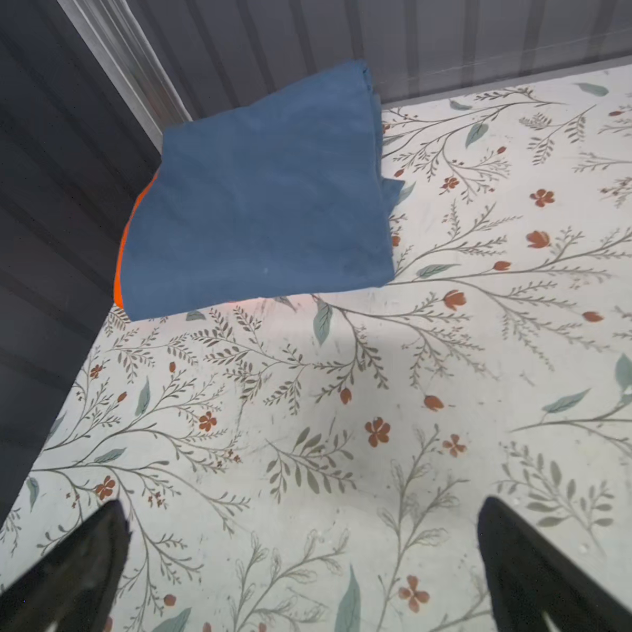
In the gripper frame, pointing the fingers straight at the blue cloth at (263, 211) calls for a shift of 1 inch to the left and 1 inch up.
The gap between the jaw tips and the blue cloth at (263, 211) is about 10 inches.
